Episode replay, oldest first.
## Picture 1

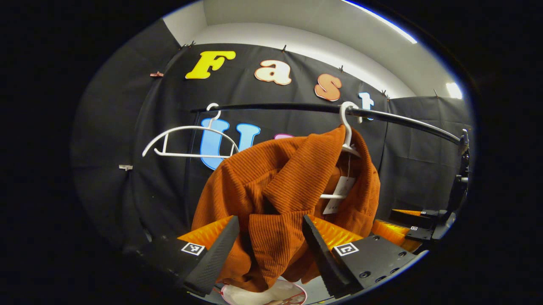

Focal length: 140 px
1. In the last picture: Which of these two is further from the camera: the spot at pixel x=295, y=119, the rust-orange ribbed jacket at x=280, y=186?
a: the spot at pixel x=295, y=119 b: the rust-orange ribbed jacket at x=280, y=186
a: the spot at pixel x=295, y=119
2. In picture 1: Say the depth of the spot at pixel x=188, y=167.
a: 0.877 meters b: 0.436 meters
b: 0.436 meters
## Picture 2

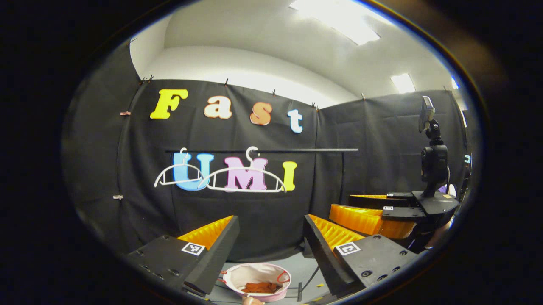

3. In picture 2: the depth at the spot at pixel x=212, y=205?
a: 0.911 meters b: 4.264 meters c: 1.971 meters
a: 0.911 meters
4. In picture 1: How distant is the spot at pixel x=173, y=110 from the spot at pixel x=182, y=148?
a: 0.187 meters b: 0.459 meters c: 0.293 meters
c: 0.293 meters
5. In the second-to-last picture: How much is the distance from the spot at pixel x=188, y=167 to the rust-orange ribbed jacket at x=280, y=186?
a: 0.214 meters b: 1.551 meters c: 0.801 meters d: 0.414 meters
d: 0.414 meters
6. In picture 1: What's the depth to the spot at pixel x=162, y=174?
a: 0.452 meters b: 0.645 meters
b: 0.645 meters
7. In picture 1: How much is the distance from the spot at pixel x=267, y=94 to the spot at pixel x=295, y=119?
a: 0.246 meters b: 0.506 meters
a: 0.246 meters
